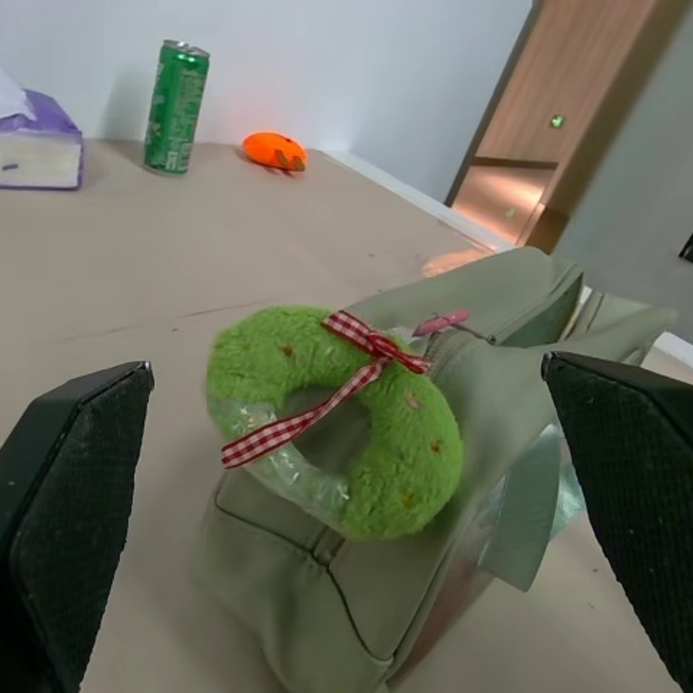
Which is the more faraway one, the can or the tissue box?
It's the can.
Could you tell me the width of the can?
I'd estimate 5.4 centimeters.
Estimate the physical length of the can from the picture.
It measures roughly 14.0 centimeters.
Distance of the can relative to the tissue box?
I get 19.0 centimeters.
